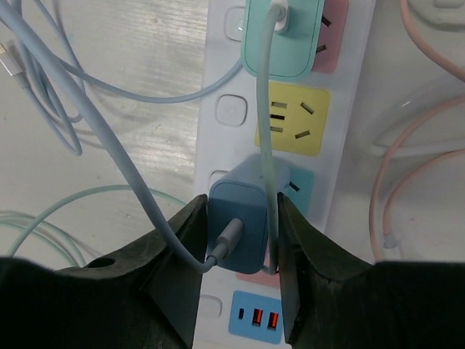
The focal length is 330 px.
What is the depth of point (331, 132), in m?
0.166
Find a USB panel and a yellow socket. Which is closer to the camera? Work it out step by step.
USB panel: at (255, 317), depth ≈ 20.2 cm
Yellow socket: at (291, 118), depth ≈ 16.5 cm
Compare the depths: 16.5 < 20.2
Answer: yellow socket
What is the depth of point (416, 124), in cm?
18.2
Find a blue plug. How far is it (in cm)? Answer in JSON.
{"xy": [240, 222], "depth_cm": 13.1}
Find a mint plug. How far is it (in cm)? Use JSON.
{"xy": [285, 19], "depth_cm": 12.0}
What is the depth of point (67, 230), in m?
0.245
